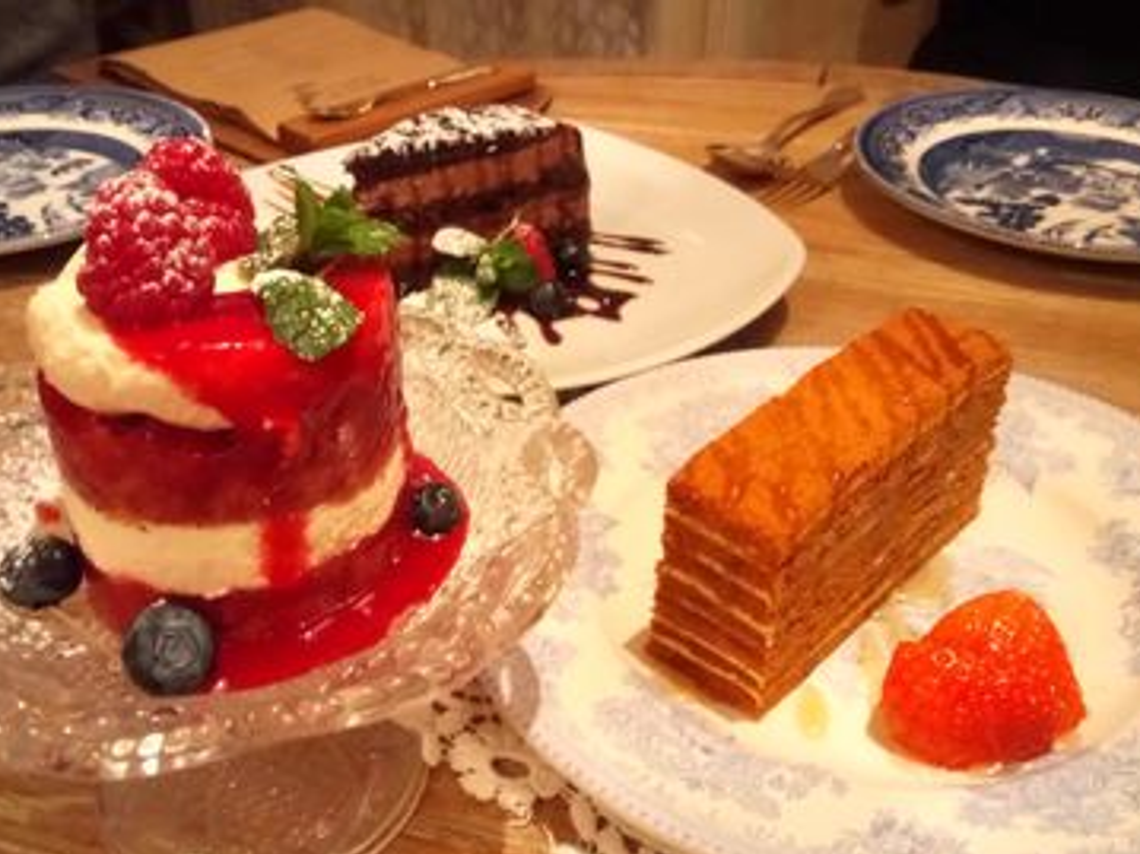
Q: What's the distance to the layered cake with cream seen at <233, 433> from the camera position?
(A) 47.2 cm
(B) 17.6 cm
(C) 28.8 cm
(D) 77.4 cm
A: A
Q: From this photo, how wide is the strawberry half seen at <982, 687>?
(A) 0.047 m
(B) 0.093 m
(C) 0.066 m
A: A
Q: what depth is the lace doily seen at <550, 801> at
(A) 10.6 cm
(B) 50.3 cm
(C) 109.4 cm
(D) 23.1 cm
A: B
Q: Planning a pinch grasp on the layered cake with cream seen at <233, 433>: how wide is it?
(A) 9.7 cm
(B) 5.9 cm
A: A
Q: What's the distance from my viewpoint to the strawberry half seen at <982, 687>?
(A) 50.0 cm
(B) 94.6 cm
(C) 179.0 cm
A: A
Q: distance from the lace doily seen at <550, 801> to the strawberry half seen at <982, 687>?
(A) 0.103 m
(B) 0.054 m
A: A
